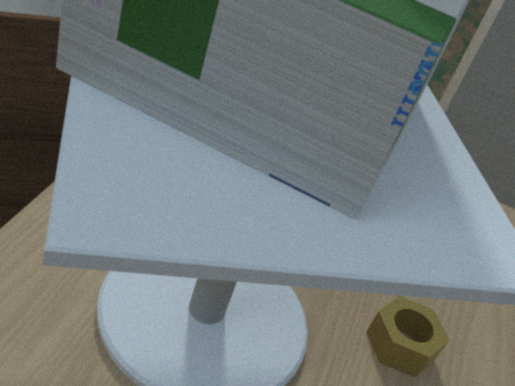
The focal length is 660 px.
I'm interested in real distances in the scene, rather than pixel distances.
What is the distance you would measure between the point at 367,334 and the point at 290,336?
5.5 centimetres

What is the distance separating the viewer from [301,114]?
217mm

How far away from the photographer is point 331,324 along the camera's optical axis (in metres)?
0.395

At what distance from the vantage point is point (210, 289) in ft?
1.125

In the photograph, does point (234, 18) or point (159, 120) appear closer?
point (234, 18)

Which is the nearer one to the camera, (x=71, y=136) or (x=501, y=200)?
(x=71, y=136)

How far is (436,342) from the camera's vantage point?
379 millimetres

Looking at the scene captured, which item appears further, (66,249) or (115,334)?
(115,334)

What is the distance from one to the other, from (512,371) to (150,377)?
8.92 inches

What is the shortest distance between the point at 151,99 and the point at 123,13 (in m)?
0.032

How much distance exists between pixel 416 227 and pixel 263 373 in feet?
0.481

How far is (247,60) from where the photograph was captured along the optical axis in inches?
8.46

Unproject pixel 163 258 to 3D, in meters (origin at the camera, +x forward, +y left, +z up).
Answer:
(0.192, 0.027, -0.019)

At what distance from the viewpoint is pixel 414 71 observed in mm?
194

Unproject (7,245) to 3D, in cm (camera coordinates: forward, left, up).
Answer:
(37.4, 14.2, -3.0)

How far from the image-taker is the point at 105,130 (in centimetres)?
23.0

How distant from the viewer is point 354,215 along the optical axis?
0.748ft
